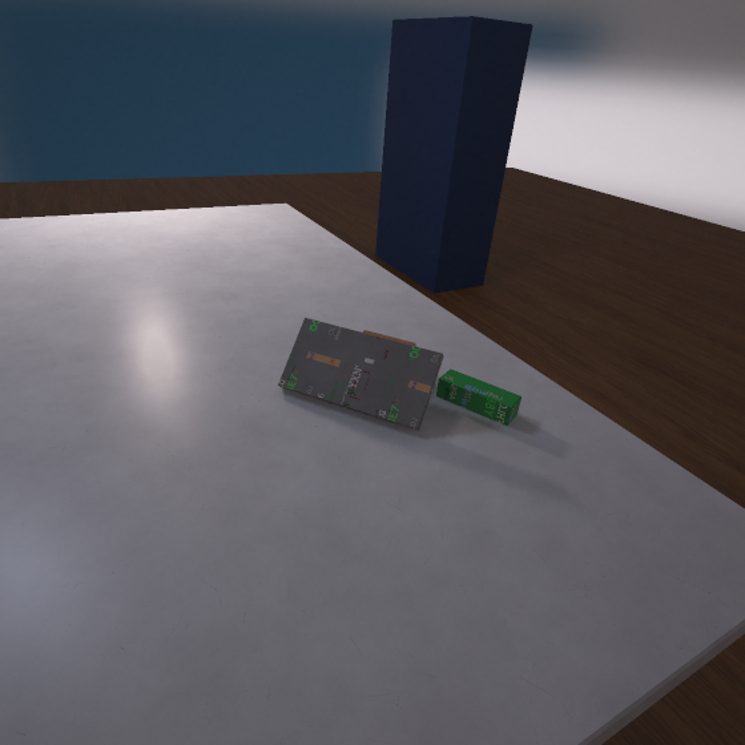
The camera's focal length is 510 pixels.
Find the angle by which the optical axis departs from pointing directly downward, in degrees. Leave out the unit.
59
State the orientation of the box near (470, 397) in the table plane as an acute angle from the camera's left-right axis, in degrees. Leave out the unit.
35
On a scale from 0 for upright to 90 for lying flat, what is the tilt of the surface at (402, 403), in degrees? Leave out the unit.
45
